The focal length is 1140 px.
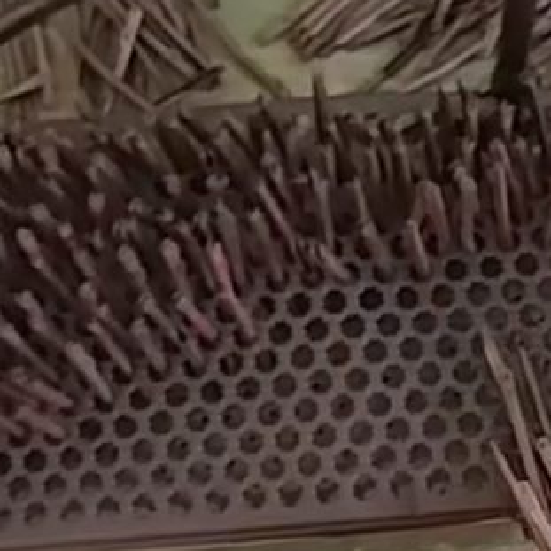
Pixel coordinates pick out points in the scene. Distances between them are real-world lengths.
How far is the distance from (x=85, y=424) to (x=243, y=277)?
7.1 centimetres

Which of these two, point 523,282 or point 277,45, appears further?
point 277,45

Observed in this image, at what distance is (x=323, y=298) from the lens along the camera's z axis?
1.228ft

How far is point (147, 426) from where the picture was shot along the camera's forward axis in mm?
375

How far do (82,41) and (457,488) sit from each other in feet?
0.852

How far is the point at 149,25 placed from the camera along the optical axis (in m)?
0.492

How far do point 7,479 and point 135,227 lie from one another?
3.74 inches

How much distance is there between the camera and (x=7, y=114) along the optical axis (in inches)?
19.77

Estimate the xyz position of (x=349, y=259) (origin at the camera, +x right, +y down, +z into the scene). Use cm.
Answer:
(2.5, -0.5, 37.7)

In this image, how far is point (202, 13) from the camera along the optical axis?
498mm

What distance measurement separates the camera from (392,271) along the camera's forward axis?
1.232 feet

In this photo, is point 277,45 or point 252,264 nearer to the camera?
point 252,264

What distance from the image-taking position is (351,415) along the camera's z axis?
362 mm

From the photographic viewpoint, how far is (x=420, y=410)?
36.1 cm

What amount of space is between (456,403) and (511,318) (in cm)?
3.4

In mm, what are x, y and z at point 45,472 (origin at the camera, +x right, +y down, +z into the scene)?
(-74, 64, 375)

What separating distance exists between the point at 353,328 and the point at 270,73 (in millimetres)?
154

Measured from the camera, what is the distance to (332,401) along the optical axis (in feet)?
1.193

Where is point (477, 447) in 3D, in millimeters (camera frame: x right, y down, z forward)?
(64, 54, 356)

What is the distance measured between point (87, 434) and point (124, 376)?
0.023 m
